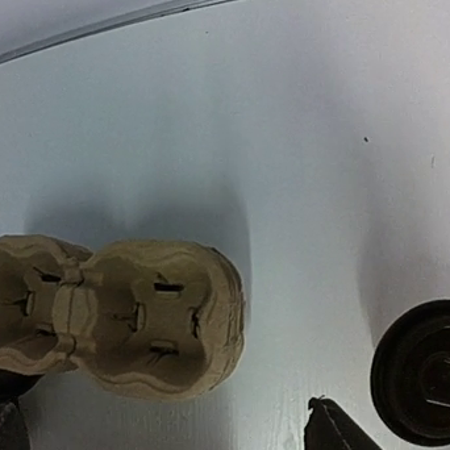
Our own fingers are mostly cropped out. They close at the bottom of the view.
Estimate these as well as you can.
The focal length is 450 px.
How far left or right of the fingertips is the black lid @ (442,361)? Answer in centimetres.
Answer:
Looks like 15.6 cm right.
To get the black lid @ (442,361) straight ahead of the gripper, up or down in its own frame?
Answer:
It's down.
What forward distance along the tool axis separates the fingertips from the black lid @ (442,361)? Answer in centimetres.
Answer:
It's 8.7 cm.
